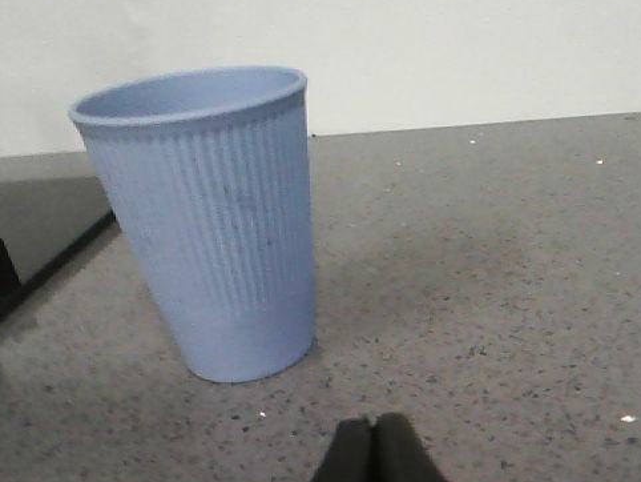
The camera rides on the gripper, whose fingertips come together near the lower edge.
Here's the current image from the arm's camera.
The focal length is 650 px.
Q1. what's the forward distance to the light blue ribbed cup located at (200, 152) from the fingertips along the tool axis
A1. 108 mm

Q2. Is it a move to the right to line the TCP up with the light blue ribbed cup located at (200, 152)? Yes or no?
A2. no

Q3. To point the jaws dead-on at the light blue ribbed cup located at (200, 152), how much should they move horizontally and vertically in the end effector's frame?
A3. left: 54 mm and up: 39 mm

